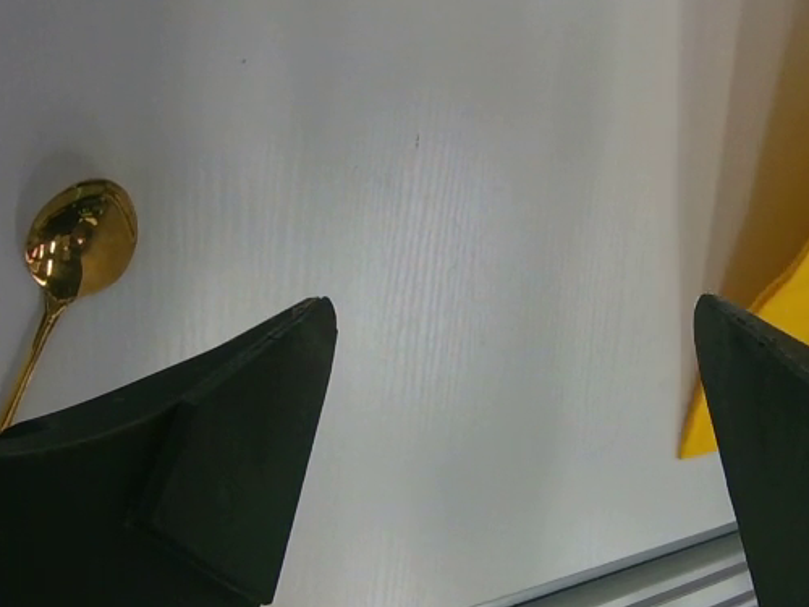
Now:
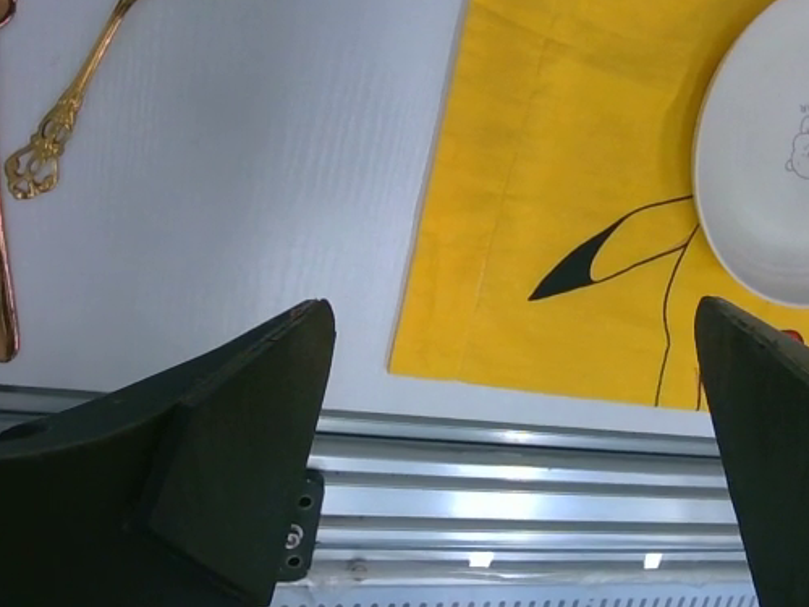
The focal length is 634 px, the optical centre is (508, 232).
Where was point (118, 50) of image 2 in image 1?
[46, 371]
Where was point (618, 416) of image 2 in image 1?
[603, 546]
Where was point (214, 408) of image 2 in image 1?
on the gripper
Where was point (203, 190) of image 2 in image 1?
hidden
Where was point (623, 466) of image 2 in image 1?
[614, 587]
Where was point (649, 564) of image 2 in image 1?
out of view
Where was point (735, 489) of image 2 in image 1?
on the gripper
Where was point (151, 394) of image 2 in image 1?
on the gripper
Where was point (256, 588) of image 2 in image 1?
on the gripper
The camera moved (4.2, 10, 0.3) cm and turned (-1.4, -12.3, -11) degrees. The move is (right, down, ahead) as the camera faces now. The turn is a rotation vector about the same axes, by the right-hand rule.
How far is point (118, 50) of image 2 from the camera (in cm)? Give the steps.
Same point in image 1: (46, 371)
Lens distortion: small
Without the rotation = (46, 371) rotated by (1.4, 12.3, 11) degrees = (215, 272)
Parallax in y = 272 - 50 = 222 px
Pixels from centre = 272 - 232 = 40 px
Depth = (focal length * move down - pixels from centre * move ahead) / parallax = (634 * 10 - 40 * 0.3) / 222 = (6340 - 12) / 222 = 6328 / 222 = 28.5 cm
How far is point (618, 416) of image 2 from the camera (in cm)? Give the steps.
Same point in image 1: (603, 546)
Lens distortion: small
Without the rotation = (603, 546) rotated by (1.4, 12.3, 11) degrees = (682, 567)
Parallax in y = 567 - 416 = 151 px
Pixels from centre = 567 - 232 = 335 px
Depth = (focal length * move down - pixels from centre * move ahead) / parallax = (634 * 10 - 335 * 0.3) / 151 = (6340 - 100.5) / 151 = 6239.5 / 151 = 41.3 cm
